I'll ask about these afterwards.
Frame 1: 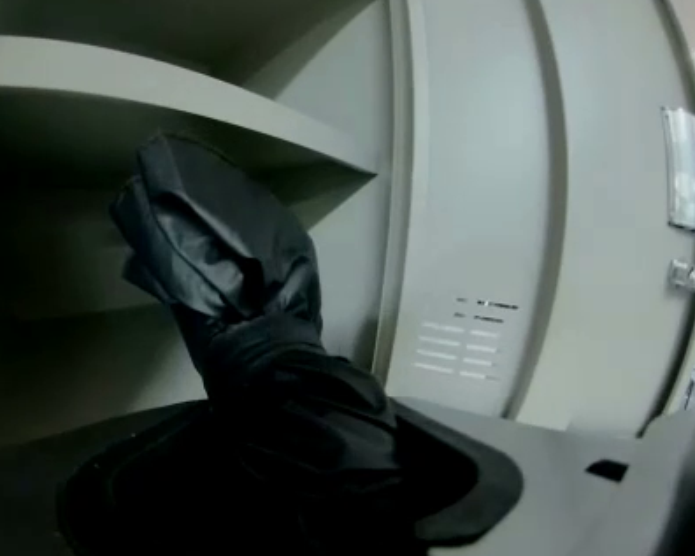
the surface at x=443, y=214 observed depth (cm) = 18.1
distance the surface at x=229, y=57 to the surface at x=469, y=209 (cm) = 39.3
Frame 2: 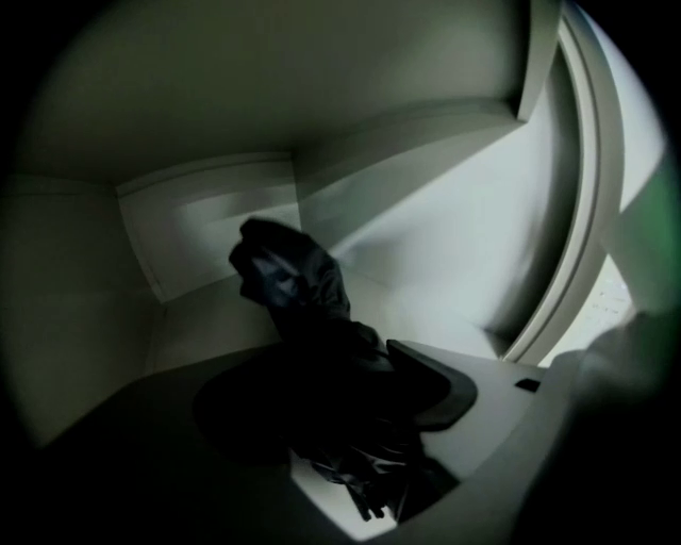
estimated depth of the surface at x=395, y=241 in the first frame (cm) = 18.2
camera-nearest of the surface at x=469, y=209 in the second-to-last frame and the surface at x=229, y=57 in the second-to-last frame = surface at x=469, y=209 in the second-to-last frame
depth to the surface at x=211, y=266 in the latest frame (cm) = 23.2
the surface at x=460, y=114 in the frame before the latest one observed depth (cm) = 16.6
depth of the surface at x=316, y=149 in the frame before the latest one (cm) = 16.9
